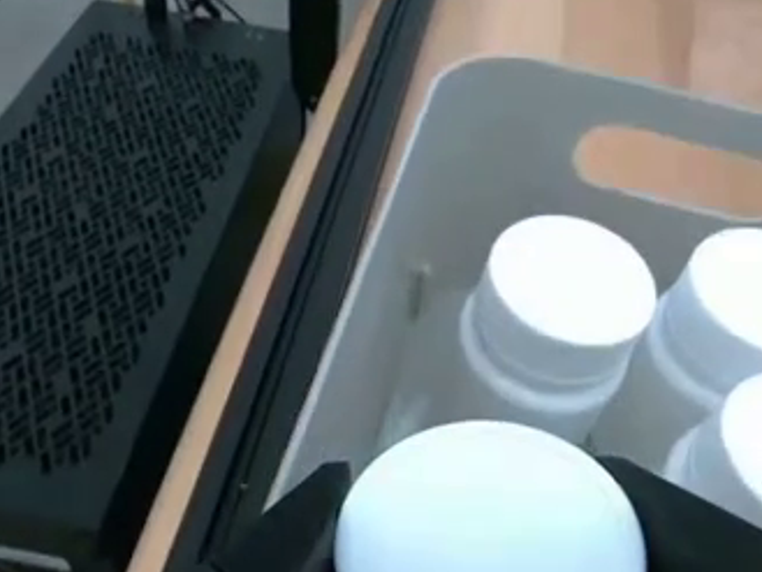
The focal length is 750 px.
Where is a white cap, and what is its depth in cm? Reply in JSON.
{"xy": [563, 295], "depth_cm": 15.3}
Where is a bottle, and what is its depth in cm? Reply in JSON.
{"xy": [492, 566], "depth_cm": 8.3}
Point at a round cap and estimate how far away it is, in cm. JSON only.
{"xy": [758, 306], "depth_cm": 15.7}
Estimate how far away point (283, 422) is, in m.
0.193
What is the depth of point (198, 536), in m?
0.176
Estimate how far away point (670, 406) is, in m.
0.169
